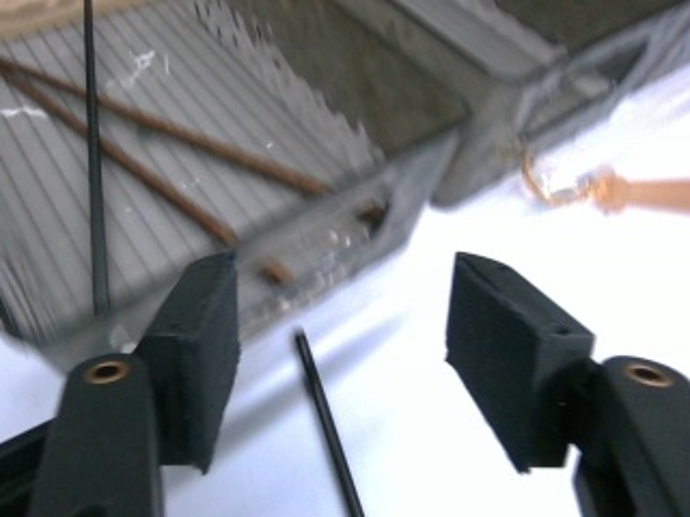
- the spot at pixel (578, 76) vs the thin black rod near (328, 421) closest: The thin black rod near (328, 421)
- camera depth of the spot at pixel (48, 162): 218 mm
- lens-to-spot at pixel (147, 436) distance: 53 mm
- the spot at pixel (410, 274) camera range: 218 mm
- the spot at pixel (481, 352) camera distance: 89 mm
- the spot at pixel (548, 341) compared to the spot at pixel (576, 255), nearer: The spot at pixel (548, 341)
